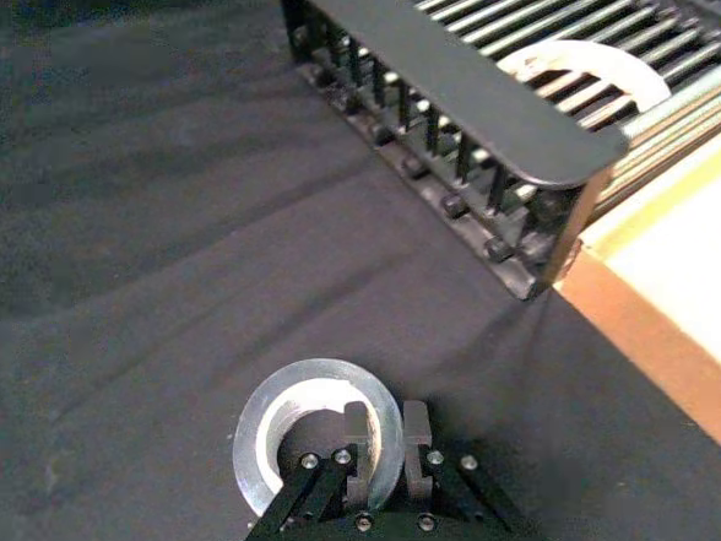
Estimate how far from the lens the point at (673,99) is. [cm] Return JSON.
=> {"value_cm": 16.0}
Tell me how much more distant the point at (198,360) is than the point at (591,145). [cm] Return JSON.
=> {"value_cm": 6.9}
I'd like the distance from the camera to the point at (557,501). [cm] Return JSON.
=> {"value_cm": 17.0}
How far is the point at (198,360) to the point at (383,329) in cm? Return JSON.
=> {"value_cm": 8.2}
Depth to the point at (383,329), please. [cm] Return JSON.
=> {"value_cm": 21.2}
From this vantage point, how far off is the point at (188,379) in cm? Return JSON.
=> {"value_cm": 20.8}
